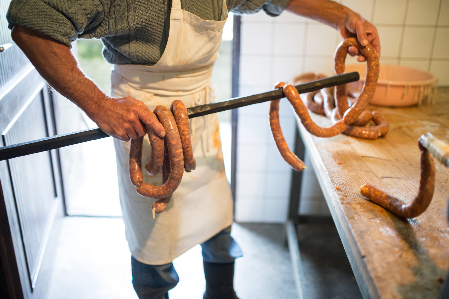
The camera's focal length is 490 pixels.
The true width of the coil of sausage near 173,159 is 5 inches.
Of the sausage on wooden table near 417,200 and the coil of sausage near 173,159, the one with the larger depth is the coil of sausage.
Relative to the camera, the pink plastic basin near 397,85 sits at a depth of 58 inches.
